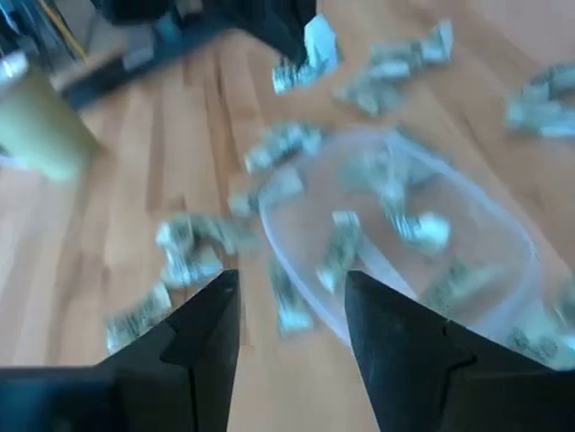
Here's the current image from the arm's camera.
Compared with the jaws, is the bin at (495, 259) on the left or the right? The lateral correction needed for the bin at (495, 259) is to the right.
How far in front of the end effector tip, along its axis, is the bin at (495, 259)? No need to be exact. Along the tool axis, the bin at (495, 259) sits beyond the tool tip by 0.09 m.
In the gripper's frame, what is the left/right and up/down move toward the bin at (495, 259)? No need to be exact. To center the bin at (495, 259) on the tool axis, the gripper moves 0.12 m right and 0.04 m down.
